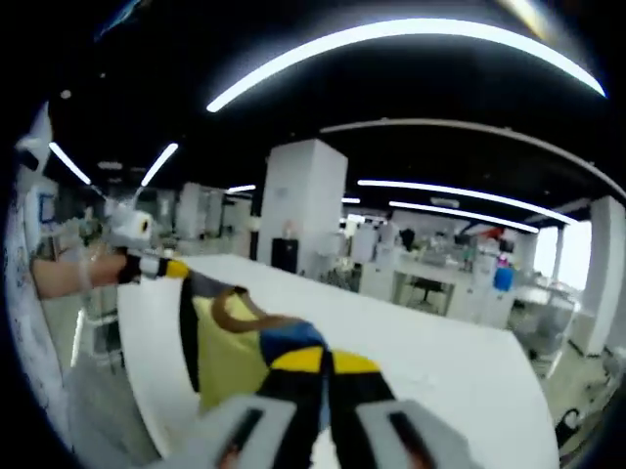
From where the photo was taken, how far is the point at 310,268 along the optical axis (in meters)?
3.212

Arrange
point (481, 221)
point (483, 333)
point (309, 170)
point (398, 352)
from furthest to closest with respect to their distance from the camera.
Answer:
point (481, 221), point (309, 170), point (483, 333), point (398, 352)

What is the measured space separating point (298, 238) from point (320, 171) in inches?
44.72

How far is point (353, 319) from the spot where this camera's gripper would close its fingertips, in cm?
79.9

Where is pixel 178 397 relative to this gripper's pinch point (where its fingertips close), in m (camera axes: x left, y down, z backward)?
(0.326, 0.261, -0.151)

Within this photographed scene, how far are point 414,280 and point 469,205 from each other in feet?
14.217

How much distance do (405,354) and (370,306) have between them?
0.452 metres

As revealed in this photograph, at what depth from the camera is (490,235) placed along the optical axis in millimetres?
4854

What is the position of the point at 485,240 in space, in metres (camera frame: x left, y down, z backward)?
(-5.138, -0.377, -4.942)

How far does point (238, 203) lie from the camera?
19.550 feet

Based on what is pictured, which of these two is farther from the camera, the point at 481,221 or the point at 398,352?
the point at 481,221

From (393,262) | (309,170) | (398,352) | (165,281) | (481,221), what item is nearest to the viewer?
(398,352)

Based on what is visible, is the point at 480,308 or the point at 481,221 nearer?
the point at 480,308

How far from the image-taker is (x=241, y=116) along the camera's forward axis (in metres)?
2.695

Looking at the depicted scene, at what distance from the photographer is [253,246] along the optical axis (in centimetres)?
366.8

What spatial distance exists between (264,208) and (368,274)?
2069 mm

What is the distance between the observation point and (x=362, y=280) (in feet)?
8.560

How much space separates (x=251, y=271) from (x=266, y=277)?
15.7 cm

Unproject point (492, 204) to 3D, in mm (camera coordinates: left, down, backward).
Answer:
(-5434, -1541, -4738)

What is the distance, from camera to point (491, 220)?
496.9 cm

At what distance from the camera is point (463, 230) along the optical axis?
5526 mm

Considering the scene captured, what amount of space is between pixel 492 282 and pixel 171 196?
7.384 metres

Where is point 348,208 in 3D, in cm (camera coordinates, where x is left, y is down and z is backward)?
(-84.4, -141.6, -641.8)

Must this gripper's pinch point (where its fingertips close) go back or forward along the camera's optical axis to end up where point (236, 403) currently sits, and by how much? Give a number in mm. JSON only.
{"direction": "back", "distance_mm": 74}

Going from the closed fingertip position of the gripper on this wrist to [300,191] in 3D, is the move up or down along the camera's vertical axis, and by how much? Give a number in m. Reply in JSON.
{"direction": "up", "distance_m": 0.983}

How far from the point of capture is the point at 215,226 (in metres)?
5.931

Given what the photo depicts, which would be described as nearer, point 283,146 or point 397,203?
point 283,146
